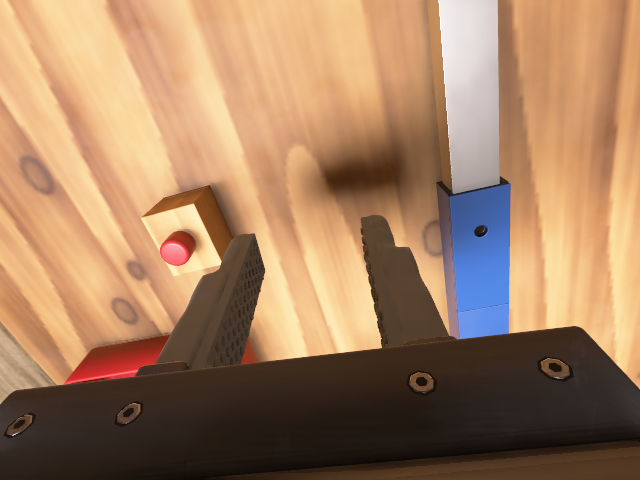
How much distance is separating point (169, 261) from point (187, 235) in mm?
17

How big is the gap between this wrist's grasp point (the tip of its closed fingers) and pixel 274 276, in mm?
100

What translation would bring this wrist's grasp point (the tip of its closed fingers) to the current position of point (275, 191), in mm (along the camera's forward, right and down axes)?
(63, -24, -32)

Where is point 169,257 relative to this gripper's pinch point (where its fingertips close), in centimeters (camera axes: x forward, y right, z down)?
(3.3, -7.6, 0.7)

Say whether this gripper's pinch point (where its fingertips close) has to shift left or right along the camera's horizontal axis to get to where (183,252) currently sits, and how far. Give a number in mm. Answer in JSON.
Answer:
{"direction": "left", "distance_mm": 68}

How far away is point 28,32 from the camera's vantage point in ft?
0.580

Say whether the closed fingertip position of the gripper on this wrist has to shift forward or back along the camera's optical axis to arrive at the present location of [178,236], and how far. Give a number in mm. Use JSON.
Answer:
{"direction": "forward", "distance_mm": 34}

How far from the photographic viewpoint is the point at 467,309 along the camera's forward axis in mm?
222

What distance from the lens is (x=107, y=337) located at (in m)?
0.273

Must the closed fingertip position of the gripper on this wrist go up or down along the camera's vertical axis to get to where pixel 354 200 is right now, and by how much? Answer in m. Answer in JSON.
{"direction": "up", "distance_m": 0.027}

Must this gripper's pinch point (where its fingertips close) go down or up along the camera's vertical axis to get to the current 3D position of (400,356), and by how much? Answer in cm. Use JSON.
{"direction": "down", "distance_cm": 1.9}

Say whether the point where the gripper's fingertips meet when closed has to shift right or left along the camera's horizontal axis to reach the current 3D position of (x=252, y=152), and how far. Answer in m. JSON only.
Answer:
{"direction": "left", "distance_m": 0.036}

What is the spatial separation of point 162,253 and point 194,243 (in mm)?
17

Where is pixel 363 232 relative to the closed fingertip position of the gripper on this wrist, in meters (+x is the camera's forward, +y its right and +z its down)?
(-0.017, 0.021, -0.005)

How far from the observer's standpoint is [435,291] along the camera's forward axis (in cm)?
25.0

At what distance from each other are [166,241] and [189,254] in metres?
0.013

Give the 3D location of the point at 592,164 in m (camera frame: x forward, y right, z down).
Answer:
(0.207, 0.162, -0.045)

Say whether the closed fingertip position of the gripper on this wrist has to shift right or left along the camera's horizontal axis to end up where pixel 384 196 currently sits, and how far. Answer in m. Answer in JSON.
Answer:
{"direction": "right", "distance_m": 0.044}

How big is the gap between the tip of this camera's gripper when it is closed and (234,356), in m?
0.061

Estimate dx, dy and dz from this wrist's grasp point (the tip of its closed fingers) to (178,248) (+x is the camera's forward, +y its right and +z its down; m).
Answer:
(0.031, -0.071, 0.002)
